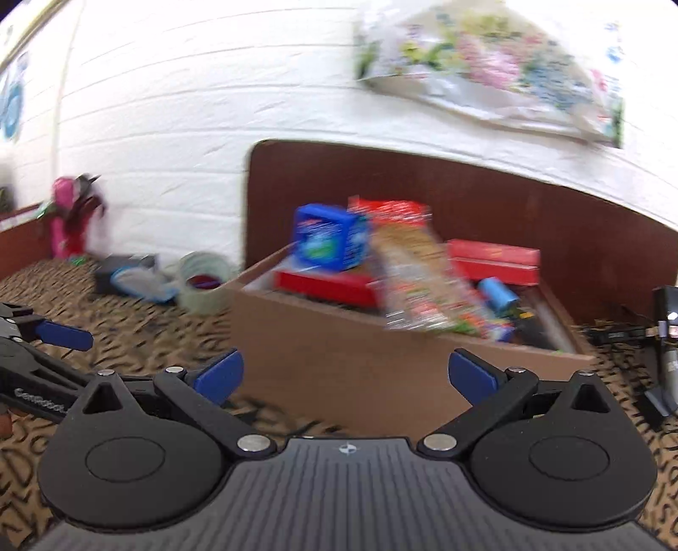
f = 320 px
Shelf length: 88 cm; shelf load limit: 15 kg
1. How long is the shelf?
88 cm
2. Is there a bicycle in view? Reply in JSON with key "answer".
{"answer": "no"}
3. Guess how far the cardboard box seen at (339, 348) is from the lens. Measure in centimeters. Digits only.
22.8
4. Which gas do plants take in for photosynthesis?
Carbon dioxide
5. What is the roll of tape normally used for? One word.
Sticking
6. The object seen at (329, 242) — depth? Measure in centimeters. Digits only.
28.1
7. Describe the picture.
A black robot gripper with blue pads faces an open brown box of colourful packages on a patterned surface, in front of a white brick wall.
